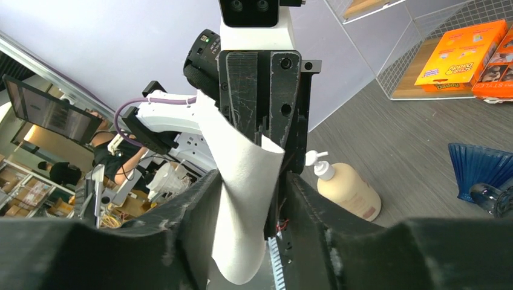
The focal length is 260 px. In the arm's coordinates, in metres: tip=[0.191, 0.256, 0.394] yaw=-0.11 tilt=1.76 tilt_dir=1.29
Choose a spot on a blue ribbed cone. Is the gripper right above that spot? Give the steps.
Blue ribbed cone: pixel (481, 163)
Going straight down, the gripper lands: below the image
Offset right in the image: about 0.148 m
Offset up in the image: about 0.170 m
Image right, in the arm's axes = (cos(yaw), sin(yaw)) = (cos(-0.11), sin(-0.11)) = (0.994, -0.110)
Image up, in the arm's axes = (-sin(yaw), cos(yaw)) = (0.110, 0.994)
Move = offset right * image right + offset up * image up = 0.148 * (0.994, -0.110) + 0.170 * (0.110, 0.994) = (0.166, 0.153) m
Target = tip + move = (0.191, 0.256) + (0.166, 0.153) = (0.357, 0.409) m
Length of the move = sqrt(0.166^2 + 0.153^2) = 0.226 m
Lined up (within 0.02 m)? 0.226 >= 0.02, so no
